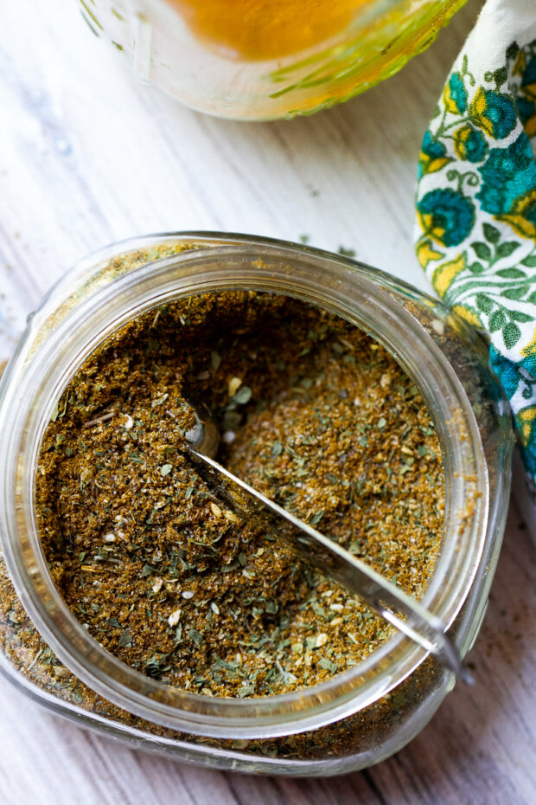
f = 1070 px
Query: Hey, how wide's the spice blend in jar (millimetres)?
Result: 79mm
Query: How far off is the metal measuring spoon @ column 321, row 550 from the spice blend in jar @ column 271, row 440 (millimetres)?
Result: 26mm
